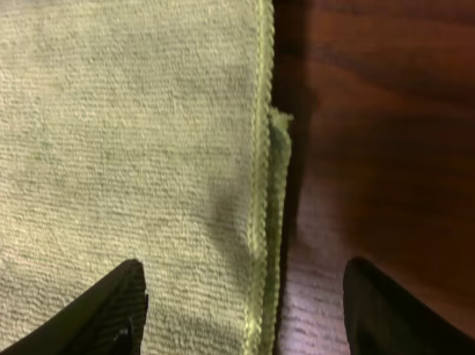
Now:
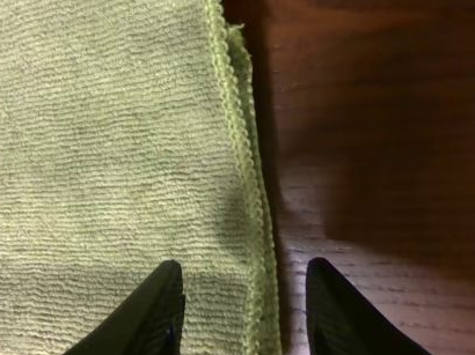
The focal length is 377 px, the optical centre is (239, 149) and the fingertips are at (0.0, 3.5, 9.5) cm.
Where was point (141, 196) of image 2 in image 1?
[156, 230]
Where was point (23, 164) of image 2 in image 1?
[47, 175]
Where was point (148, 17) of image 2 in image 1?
[198, 67]
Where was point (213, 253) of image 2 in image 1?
[212, 302]
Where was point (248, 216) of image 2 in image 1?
[251, 275]
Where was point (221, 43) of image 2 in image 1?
[264, 108]
